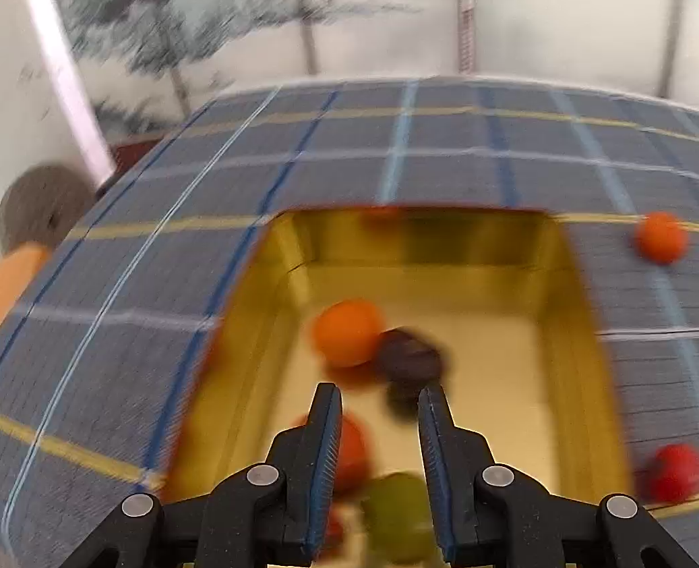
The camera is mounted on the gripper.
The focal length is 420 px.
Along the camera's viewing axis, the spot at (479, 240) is 24.6 cm out.
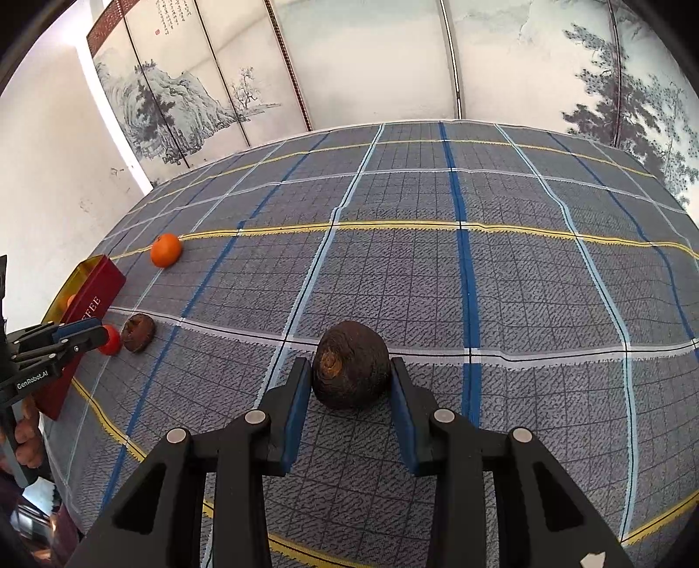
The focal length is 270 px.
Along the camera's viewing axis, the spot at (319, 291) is 17.7 cm out.
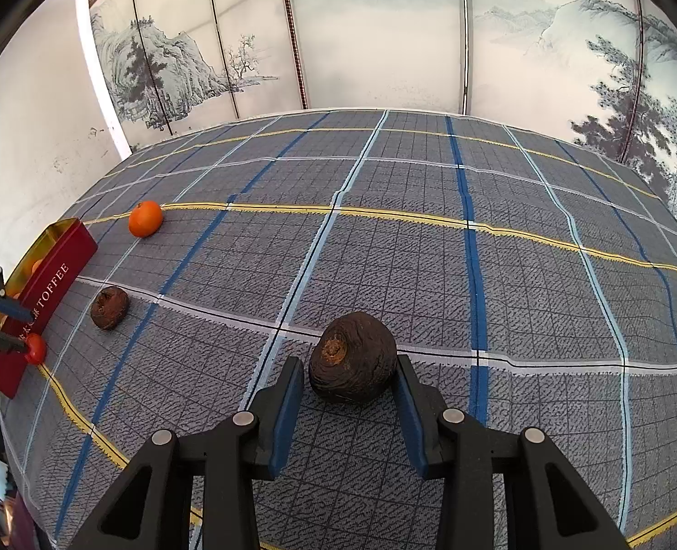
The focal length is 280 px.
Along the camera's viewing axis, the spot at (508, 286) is 15.0 cm out.
